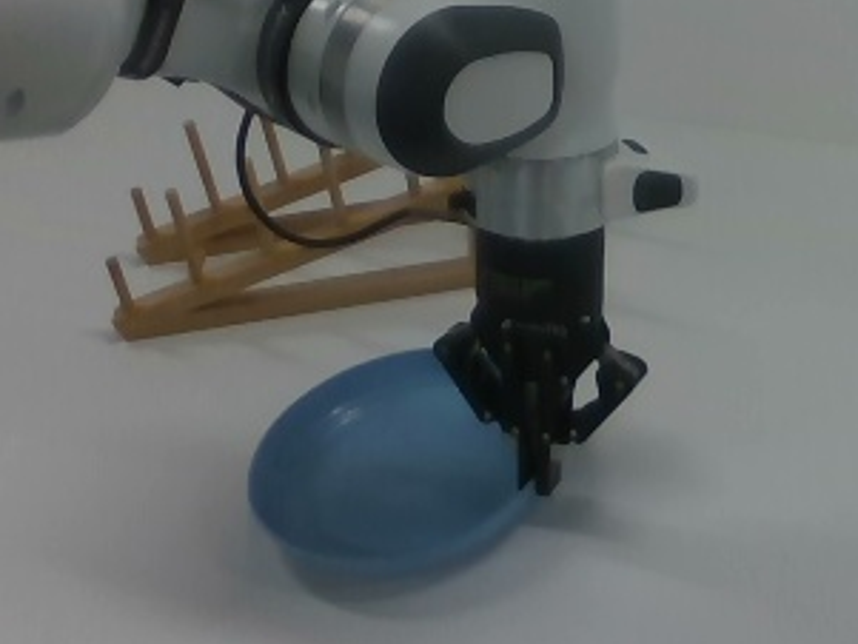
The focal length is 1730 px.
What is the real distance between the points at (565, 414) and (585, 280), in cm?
10.3
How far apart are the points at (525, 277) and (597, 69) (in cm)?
12.5
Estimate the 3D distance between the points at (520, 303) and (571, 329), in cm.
4.0
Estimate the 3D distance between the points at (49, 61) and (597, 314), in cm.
39.4
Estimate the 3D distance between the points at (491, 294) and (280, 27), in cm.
19.5
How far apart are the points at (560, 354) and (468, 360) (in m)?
0.07
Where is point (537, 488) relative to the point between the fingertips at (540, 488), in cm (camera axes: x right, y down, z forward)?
-0.1, -0.2, -1.3
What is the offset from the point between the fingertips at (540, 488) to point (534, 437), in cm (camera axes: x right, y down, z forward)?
-0.3, -3.3, -1.2
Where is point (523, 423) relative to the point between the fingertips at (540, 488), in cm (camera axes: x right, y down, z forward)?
-0.9, -4.3, -2.8
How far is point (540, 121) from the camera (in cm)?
88.8
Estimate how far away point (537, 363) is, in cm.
99.2
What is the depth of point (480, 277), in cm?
97.3
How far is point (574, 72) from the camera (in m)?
0.91
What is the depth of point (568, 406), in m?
1.03
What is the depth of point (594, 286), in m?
0.98
